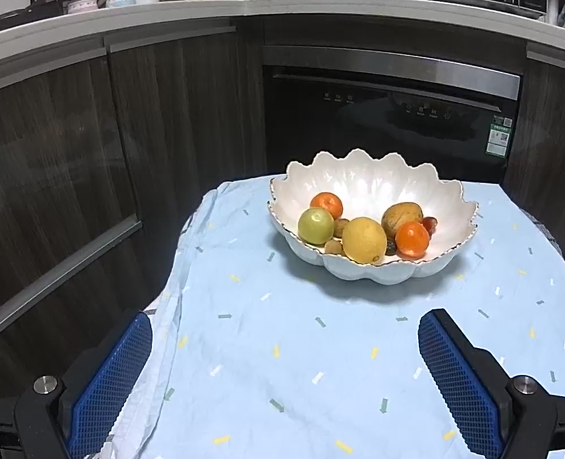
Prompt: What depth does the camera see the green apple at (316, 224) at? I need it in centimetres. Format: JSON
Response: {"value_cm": 44.3}

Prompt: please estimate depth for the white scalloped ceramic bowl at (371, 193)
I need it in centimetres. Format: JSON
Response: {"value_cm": 55.2}

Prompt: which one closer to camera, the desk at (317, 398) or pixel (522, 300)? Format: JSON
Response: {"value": "desk at (317, 398)"}

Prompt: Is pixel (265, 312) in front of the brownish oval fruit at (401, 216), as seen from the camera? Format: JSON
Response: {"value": true}

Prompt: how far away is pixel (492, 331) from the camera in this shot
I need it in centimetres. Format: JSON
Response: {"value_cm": 32.8}

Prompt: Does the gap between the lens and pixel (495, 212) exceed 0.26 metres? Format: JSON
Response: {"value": true}

